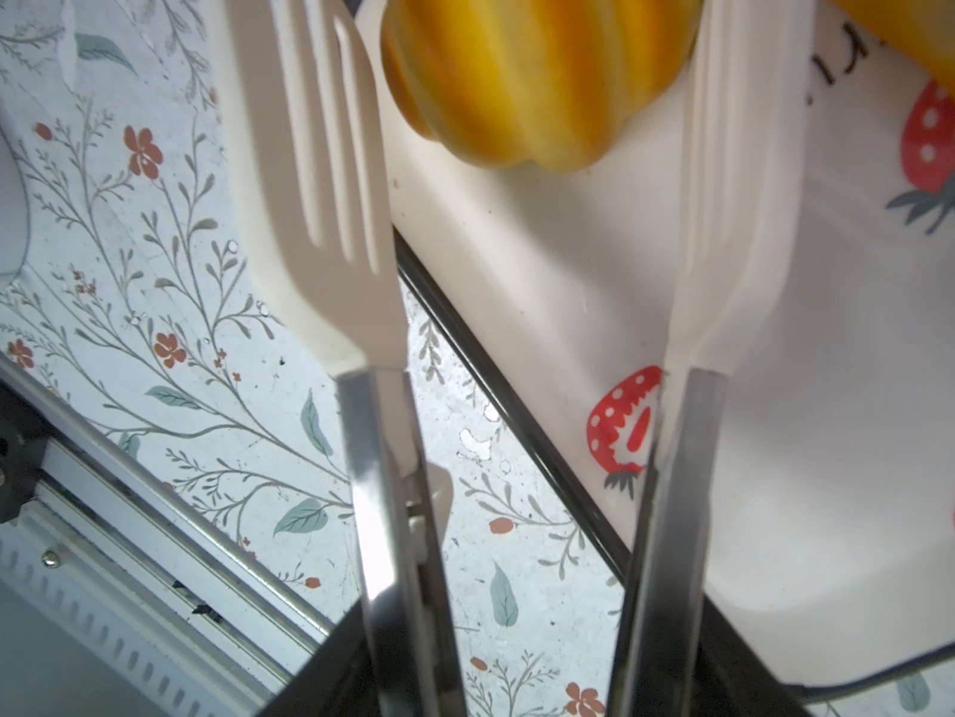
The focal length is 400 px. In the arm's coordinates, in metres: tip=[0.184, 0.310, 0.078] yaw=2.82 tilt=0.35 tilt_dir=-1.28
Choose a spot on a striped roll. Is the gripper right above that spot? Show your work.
Striped roll: at (526, 82)
Going straight down, the gripper lands at: (565, 483)
Error right in the picture ≈ -0.006 m
Error up in the picture ≈ 0.107 m
Picture right, in the arm's axes = (cos(yaw), sin(yaw)) = (cos(2.82), sin(2.82)) = (-0.949, 0.316)
Picture up, in the arm's axes = (-sin(yaw), cos(yaw)) = (-0.316, -0.949)
Move = error right × picture right + error up × picture up = -0.006 × (-0.949, 0.316) + 0.107 × (-0.316, -0.949) = (-0.028, -0.103) m
Target = tip + move = (0.184, 0.310) + (-0.028, -0.103) = (0.156, 0.207) m
Length of the move = √((-0.028)² + (-0.103)²) = 0.107 m
Lined up (within 0.02 m)? 0.107 ≥ 0.02, so no
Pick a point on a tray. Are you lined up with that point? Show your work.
Tray: at (836, 371)
Going straight down, the gripper lands at: (565, 483)
Error right in the picture ≈ 0.085 m
Error up in the picture ≈ 0.038 m
Picture right, in the arm's axes = (cos(yaw), sin(yaw)) = (cos(2.82), sin(2.82)) = (-0.949, 0.316)
Picture up, in the arm's axes = (-sin(yaw), cos(yaw)) = (-0.316, -0.949)
Move = error right × picture right + error up × picture up = 0.085 × (-0.949, 0.316) + 0.038 × (-0.316, -0.949) = (-0.093, -0.009) m
Target = tip + move = (0.184, 0.310) + (-0.093, -0.009) = (0.091, 0.301) m
Length of the move = √((-0.093)² + (-0.009)²) = 0.093 m
Lined up (within 0.02 m)? 0.093 ≥ 0.02, so no
